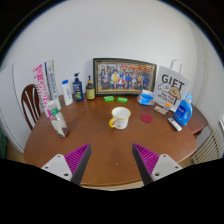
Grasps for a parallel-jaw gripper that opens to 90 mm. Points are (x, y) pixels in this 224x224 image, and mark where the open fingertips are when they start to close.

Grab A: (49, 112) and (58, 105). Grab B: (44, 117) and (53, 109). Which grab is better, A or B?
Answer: A

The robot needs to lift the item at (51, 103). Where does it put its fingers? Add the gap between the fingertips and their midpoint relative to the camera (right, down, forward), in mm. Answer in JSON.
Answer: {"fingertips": [[46, 110], [58, 109]], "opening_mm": 73, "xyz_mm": [-267, -8, 320]}

